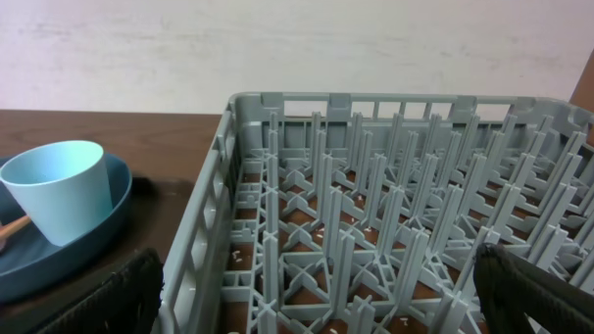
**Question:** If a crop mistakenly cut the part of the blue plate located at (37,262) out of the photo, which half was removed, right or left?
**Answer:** left

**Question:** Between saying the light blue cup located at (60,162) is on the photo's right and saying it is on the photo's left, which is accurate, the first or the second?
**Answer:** the second

